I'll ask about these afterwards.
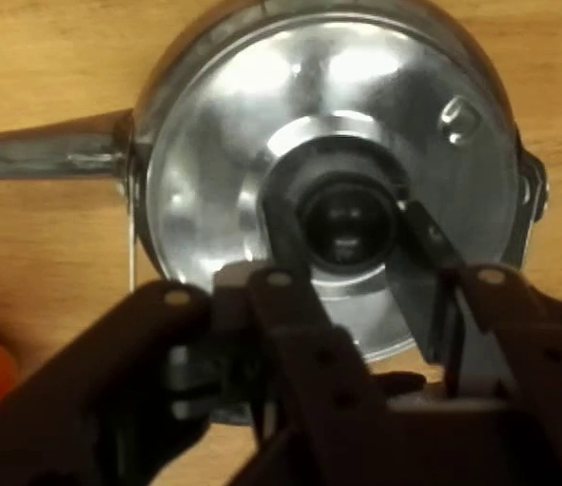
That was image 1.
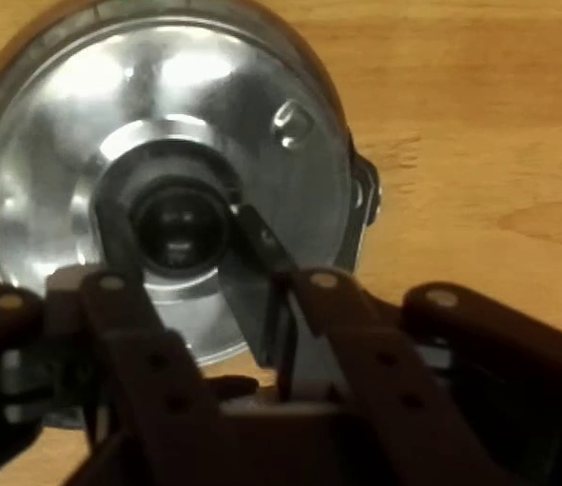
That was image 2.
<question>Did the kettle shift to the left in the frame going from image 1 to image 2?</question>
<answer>Yes.</answer>
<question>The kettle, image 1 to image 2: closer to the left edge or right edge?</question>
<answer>Left edge.</answer>
